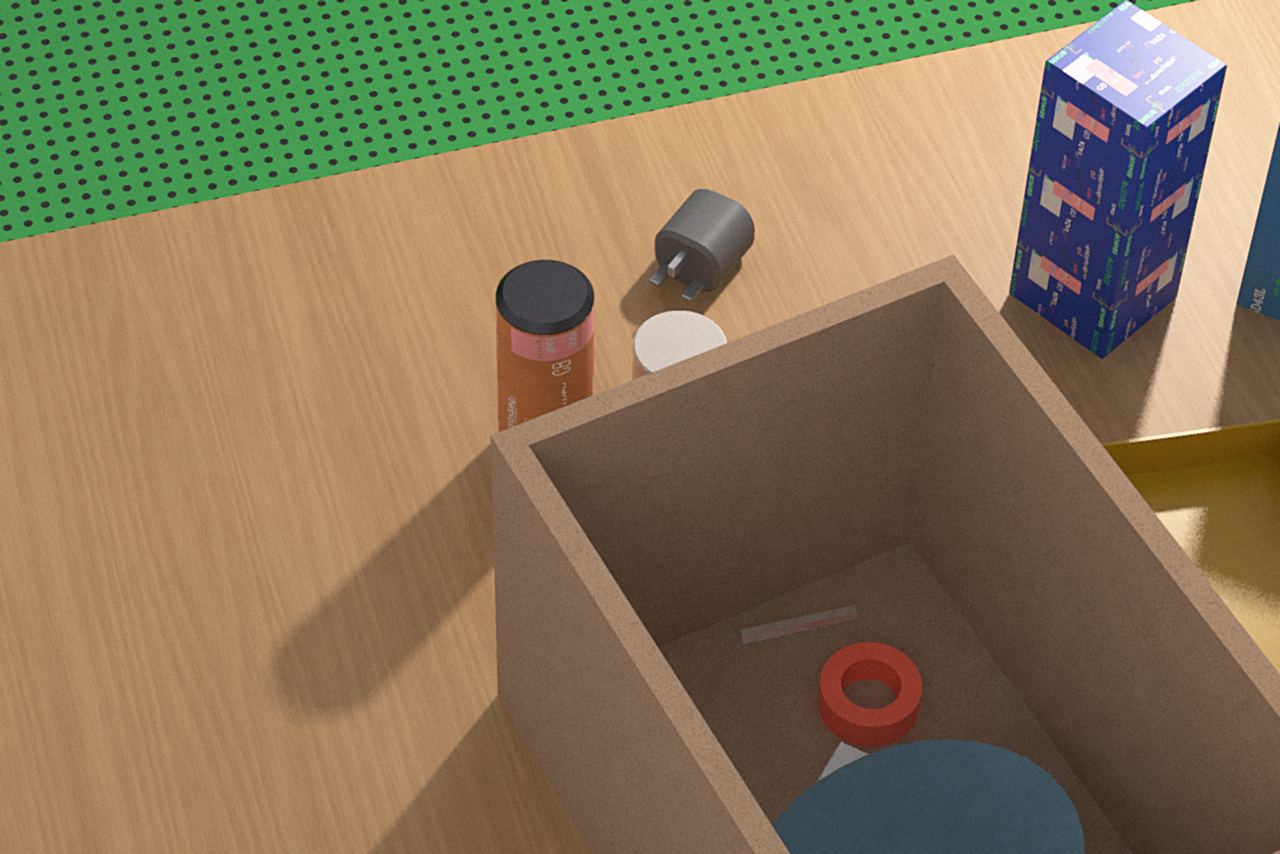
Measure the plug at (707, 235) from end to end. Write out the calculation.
Real span: about 5.9 cm
Edges: (673, 277), (735, 202)
Apparent span = sqrt((735 - 673)^2 + (277 - 202)^2) = 97 px
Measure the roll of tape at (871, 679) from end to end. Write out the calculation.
Real span: about 5.7 cm
Edges: (863, 745), (876, 643)
Apparent span = sqrt((876 - 863)^2 + (745 - 643)^2) = 103 px
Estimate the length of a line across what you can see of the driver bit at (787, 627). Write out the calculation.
Real span: about 6.6 cm
Edges: (739, 638), (857, 612)
Apparent span = sqrt((857 - 739)^2 + (638 - 612)^2) = 121 px
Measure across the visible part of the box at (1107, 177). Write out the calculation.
Real span: about 10.0 cm
Edges: (1029, 161), (1198, 197)
Apparent span = sqrt((1198 - 1029)^2 + (197 - 161)^2) = 173 px
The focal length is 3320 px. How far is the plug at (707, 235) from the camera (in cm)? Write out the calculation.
Depth = focal length * real span / apparent span = 3320 * 5.9 / 97 = 201.9 cm
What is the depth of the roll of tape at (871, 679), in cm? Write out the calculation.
Depth = focal length * real span / apparent span = 3320 * 5.7 / 103 = 183.7 cm
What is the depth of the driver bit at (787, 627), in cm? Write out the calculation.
Depth = focal length * real span / apparent span = 3320 * 6.6 / 121 = 181.1 cm
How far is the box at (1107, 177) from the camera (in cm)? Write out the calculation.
Depth = focal length * real span / apparent span = 3320 * 10.0 / 173 = 191.9 cm
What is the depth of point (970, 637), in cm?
179.1
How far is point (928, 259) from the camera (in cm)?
196.8
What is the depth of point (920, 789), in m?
1.669
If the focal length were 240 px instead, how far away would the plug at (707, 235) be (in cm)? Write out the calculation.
Depth = focal length * real span / apparent span = 240 * 5.9 / 97 = 14.6 cm
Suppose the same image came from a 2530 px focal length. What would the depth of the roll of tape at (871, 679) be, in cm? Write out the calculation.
Depth = focal length * real span / apparent span = 2530 * 5.7 / 103 = 140.0 cm
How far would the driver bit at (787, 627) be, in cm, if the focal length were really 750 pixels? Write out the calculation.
Depth = focal length * real span / apparent span = 750 * 6.6 / 121 = 40.9 cm
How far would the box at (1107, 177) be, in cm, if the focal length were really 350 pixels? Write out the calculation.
Depth = focal length * real span / apparent span = 350 * 10.0 / 173 = 20.2 cm
